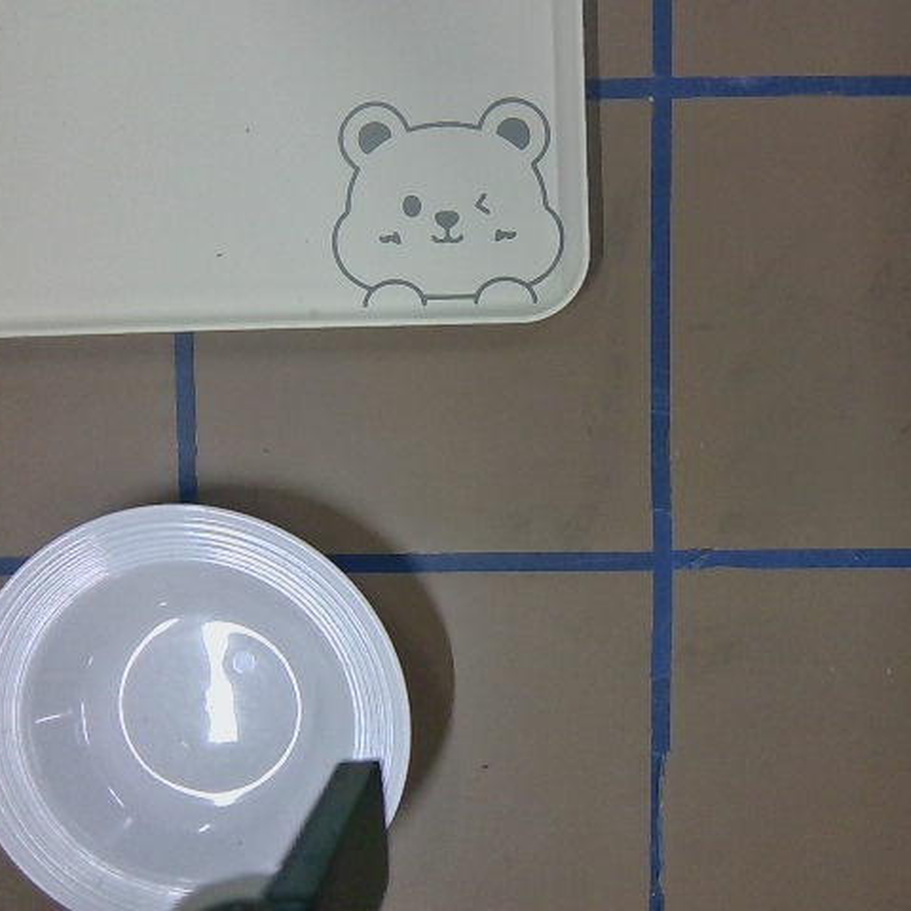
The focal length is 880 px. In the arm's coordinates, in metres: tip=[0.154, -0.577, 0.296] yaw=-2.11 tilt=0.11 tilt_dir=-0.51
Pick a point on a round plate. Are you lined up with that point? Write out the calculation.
Round plate: pixel (181, 669)
Spot straight below the gripper: (610, 564)
Error right in the picture ≈ -0.224 m
Error up in the picture ≈ -0.049 m
Picture right, in the arm's axes = (cos(yaw), sin(yaw)) = (cos(-2.11), sin(-2.11)) = (-0.513, -0.858)
Picture up, in the arm's axes = (-sin(yaw), cos(yaw)) = (0.858, -0.513)
Move = error right × picture right + error up × picture up = -0.224 × (-0.513, -0.858) + (-0.049) × (0.858, -0.513) = (0.073, 0.217) m
Goal = tip + move = (0.154, -0.577) + (0.073, 0.217) = (0.227, -0.360) m
Length of the move = √(0.073² + 0.217²) = 0.229 m
Lined up (within 0.02 m)? 0.229 ≥ 0.02, so no
